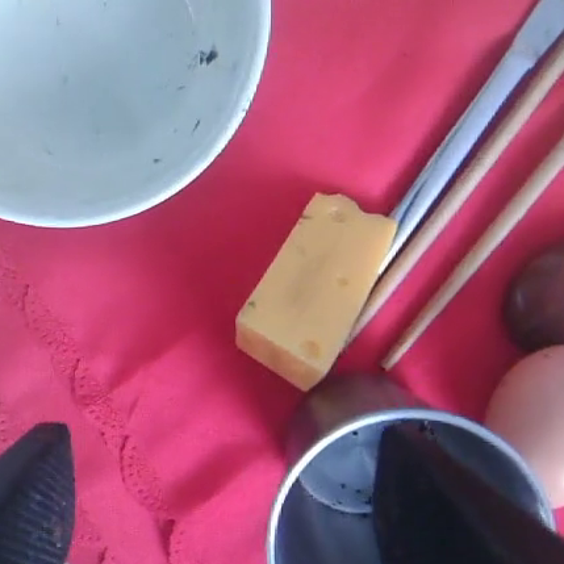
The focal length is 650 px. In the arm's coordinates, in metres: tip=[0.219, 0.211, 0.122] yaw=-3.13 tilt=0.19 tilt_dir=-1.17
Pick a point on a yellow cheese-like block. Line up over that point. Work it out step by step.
Yellow cheese-like block: pixel (296, 321)
Where the gripper would land: (243, 340)
Gap right in the image ≈ 0.017 m
Gap up in the image ≈ 0.008 m
Image right, in the arm's axes = (cos(yaw), sin(yaw)) = (cos(-3.13), sin(-3.13)) = (-1.000, -0.012)
Image up, in the arm's axes = (-sin(yaw), cos(yaw)) = (0.012, -1.000)
Move = gap right · image right + gap up · image up = 0.017 · (-1.000, -0.012) + 0.008 · (0.012, -1.000) = (-0.017, -0.008) m
Goal = tip + move = (0.219, 0.211) + (-0.017, -0.008) = (0.202, 0.203) m
Length of the move = √((-0.017)² + (-0.008)²) = 0.019 m
Lined up before moving (within 0.02 m)? 0.019 < 0.02, so yes
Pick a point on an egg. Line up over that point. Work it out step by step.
Egg: pixel (556, 406)
Where the gripper would land: (243, 340)
Gap right in the image ≈ 0.104 m
Gap up in the image ≈ -0.019 m
Image right, in the arm's axes = (cos(yaw), sin(yaw)) = (cos(-3.13), sin(-3.13)) = (-1.000, -0.012)
Image up, in the arm's axes = (-sin(yaw), cos(yaw)) = (0.012, -1.000)
Move = gap right · image right + gap up · image up = 0.104 · (-1.000, -0.012) + (-0.019) · (0.012, -1.000) = (-0.104, 0.018) m
Goal = tip + move = (0.219, 0.211) + (-0.104, 0.018) = (0.115, 0.229) m
Length of the move = √((-0.104)² + 0.018²) = 0.106 m
Lined up before moving (within 0.02 m)? 0.106 ≥ 0.02, so no
